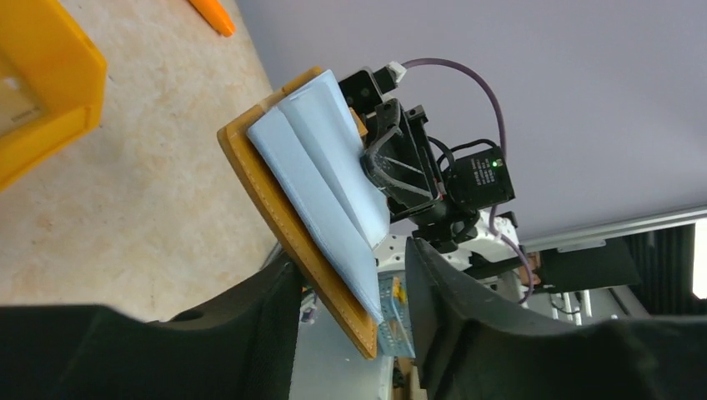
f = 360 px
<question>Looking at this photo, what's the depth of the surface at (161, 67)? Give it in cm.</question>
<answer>44.5 cm</answer>
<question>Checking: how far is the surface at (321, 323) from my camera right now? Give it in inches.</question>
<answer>27.3 in</answer>
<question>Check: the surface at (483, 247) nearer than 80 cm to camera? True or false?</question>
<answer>True</answer>
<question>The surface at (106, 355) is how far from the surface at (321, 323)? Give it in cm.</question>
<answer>69.7 cm</answer>
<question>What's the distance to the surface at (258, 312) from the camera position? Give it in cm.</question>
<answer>7.9 cm</answer>
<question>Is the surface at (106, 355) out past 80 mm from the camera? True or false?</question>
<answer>False</answer>
